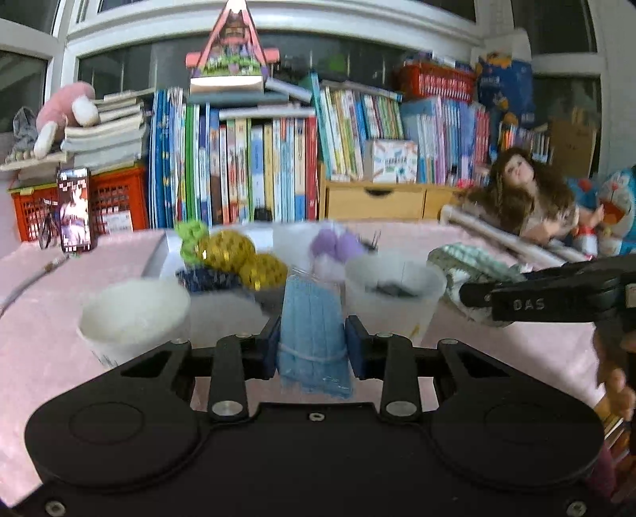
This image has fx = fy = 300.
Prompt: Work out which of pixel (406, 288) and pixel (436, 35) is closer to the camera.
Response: pixel (406, 288)

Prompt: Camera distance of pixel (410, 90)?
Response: about 66.6 cm

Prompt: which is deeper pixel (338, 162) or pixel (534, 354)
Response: pixel (338, 162)

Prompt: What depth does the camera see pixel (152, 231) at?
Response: about 52.2 cm

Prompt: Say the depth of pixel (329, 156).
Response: about 64.4 cm

